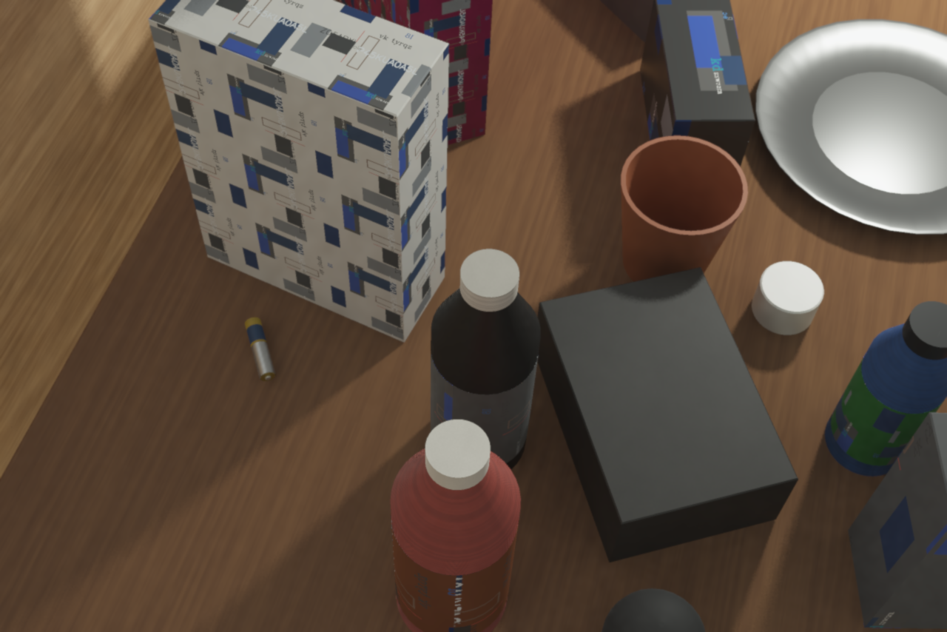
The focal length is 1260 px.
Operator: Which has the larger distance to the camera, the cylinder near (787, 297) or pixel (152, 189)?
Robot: pixel (152, 189)
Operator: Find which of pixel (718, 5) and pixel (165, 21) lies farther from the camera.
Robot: pixel (718, 5)
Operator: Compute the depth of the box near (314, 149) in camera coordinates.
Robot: 69.9 centimeters
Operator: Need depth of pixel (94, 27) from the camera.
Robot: 104.7 centimeters
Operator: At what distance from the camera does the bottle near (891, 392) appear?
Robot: 70.6 centimeters
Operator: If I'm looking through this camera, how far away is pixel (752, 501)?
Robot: 72.6 centimeters
